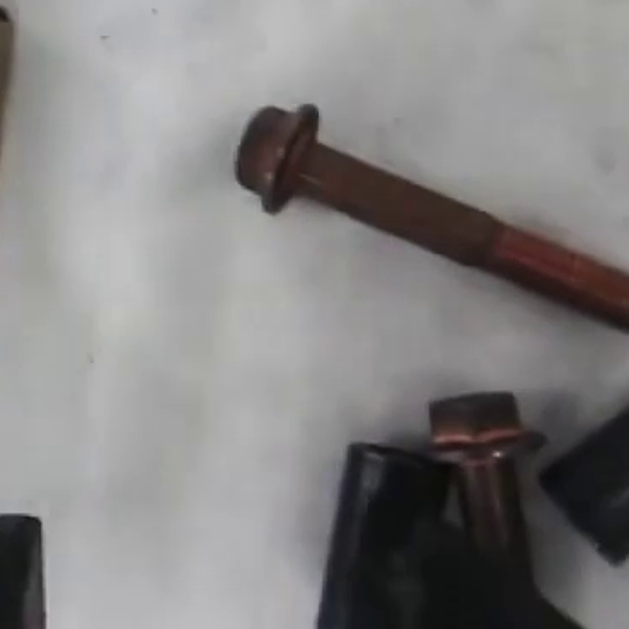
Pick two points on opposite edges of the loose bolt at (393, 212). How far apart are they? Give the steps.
Real size ~ 7.2 cm
Endpoints: (244, 135), (616, 328)
Size in the image = sqrt((616 - 244)**2 + (328 - 135)**2) = 419 px
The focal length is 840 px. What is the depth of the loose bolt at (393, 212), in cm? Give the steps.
Depth = focal length * real size / size in the image = 840 * 7.2 / 419 = 14.4 cm
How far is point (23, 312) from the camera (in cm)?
18.3
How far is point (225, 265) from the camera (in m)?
0.17
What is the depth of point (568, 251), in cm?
14.2
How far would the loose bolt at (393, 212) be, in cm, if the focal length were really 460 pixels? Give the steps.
Depth = focal length * real size / size in the image = 460 * 7.2 / 419 = 7.9 cm
